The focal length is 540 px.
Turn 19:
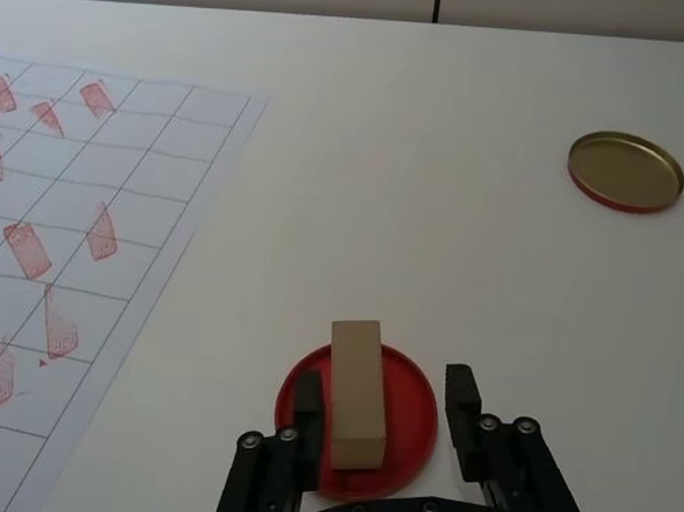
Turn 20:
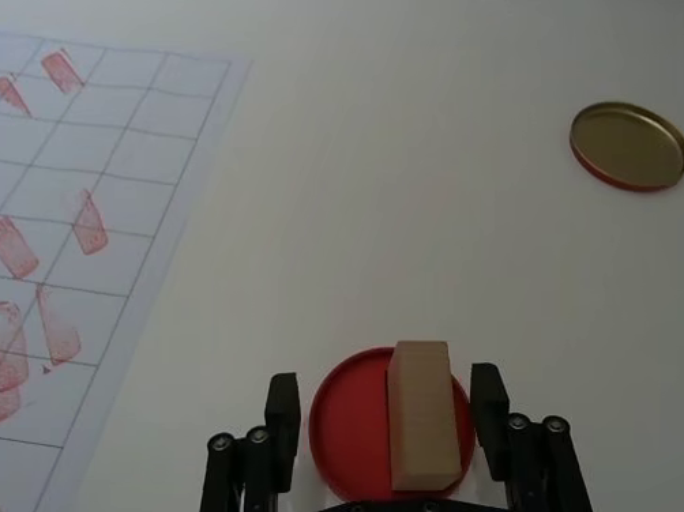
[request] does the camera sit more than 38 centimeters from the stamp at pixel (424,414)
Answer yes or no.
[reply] No.
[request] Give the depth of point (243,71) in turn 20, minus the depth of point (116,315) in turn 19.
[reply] 6.6 centimeters.
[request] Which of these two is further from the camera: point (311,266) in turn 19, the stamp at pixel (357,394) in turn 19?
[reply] Point (311,266) in turn 19.
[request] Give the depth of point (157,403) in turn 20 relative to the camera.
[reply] Approx. 22.3 centimeters.
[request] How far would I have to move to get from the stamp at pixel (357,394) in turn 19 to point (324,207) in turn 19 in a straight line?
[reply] Approx. 12.9 centimeters.
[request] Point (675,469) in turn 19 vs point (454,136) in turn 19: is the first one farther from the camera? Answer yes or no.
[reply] No.
